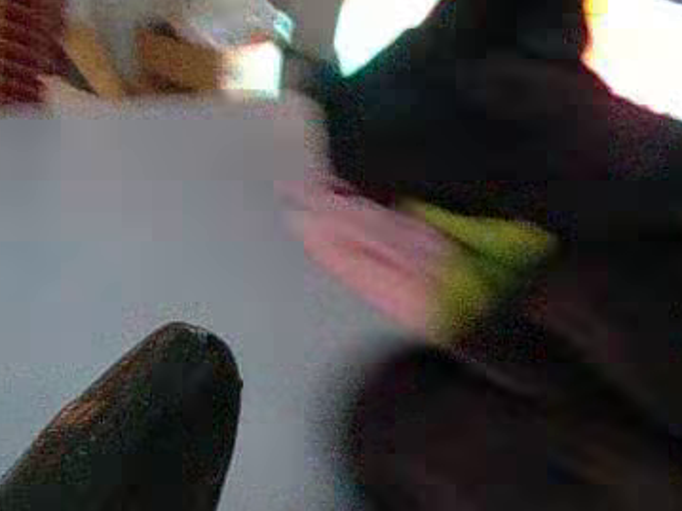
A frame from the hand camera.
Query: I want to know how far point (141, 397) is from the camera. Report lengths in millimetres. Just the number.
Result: 78
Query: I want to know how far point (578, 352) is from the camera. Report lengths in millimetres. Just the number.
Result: 228
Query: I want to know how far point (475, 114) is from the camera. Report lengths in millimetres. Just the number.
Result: 354
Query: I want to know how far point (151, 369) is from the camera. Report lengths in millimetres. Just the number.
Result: 85
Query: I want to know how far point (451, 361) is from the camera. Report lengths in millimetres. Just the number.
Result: 230
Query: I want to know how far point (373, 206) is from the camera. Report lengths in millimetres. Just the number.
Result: 372
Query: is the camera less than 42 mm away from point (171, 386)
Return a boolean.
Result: false
